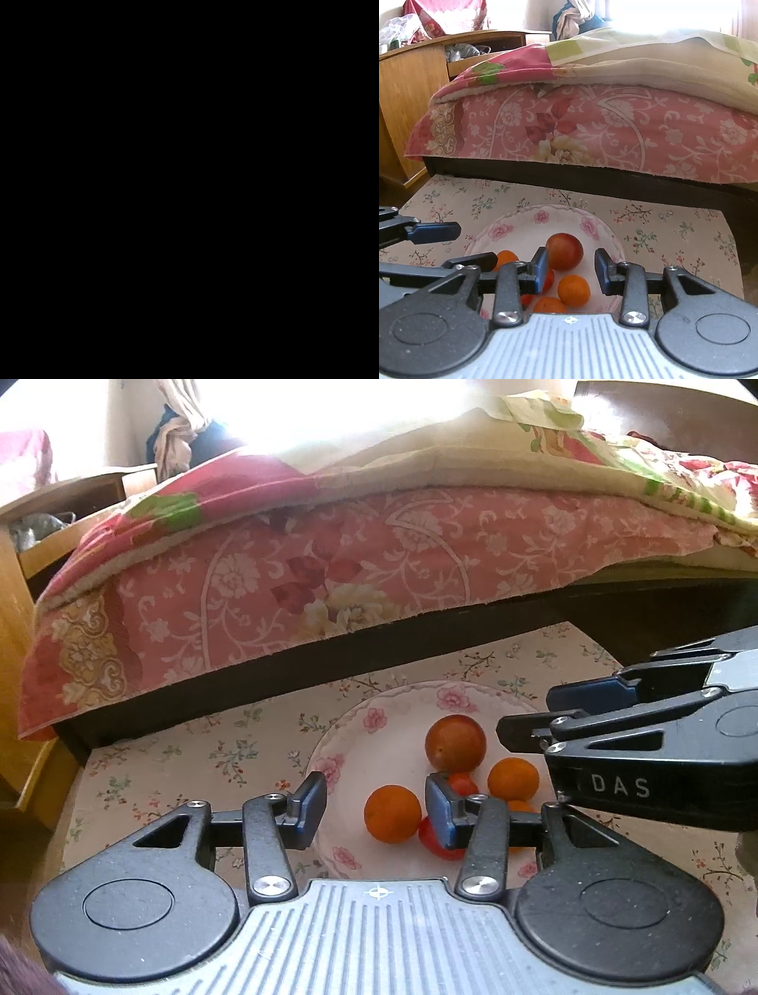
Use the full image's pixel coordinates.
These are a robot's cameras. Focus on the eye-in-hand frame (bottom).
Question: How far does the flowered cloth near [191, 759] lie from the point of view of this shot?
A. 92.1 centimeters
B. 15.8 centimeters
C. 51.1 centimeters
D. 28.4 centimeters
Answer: D

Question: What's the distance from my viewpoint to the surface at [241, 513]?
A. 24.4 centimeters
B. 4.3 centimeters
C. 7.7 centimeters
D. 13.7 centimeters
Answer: A

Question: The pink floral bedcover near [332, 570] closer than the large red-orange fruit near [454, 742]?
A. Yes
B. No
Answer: B

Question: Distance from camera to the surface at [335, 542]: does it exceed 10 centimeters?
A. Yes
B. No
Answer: A

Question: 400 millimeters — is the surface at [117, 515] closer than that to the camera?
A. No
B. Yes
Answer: B

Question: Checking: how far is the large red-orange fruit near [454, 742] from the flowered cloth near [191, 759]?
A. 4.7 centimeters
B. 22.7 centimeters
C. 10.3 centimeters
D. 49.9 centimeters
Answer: B

